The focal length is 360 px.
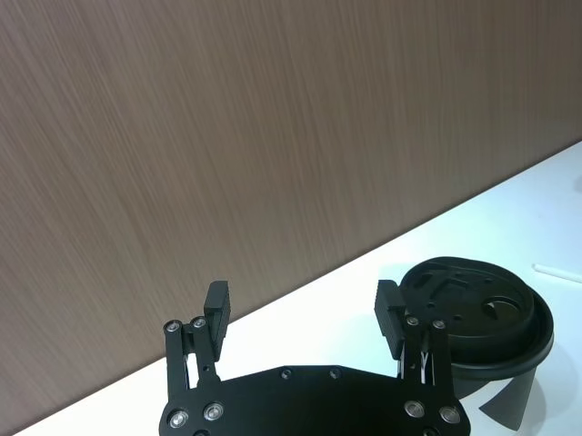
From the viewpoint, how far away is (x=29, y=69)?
271mm

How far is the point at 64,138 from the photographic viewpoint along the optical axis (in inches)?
11.57

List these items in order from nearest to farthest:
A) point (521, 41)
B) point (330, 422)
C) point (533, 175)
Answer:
point (330, 422) → point (521, 41) → point (533, 175)

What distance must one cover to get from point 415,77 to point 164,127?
0.29m

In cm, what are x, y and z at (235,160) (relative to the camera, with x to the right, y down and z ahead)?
(-5.5, -6.0, 36.2)

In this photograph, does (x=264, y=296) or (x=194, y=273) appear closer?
(x=194, y=273)

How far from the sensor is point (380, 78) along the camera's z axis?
405mm

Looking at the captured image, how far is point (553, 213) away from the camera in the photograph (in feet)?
1.46

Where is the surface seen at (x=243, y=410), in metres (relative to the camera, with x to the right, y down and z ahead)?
(-0.016, 0.064, 0.119)

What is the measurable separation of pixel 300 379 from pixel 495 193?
19.48 inches

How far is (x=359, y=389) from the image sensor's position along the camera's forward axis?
12.8 centimetres

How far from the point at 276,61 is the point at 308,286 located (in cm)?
25.6

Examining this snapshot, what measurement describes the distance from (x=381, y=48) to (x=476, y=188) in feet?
0.88

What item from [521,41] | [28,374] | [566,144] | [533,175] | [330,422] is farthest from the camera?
[566,144]

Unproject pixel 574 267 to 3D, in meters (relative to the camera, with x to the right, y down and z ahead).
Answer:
(0.284, 0.048, 0.354)

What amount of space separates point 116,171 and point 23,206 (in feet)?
0.26

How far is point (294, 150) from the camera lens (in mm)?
387

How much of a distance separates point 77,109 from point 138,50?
0.07 metres

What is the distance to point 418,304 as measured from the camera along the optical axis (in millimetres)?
209

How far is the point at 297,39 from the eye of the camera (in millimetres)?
352

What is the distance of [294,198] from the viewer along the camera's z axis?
1.325ft

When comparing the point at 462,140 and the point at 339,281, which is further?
the point at 462,140

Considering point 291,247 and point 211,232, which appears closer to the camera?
point 211,232
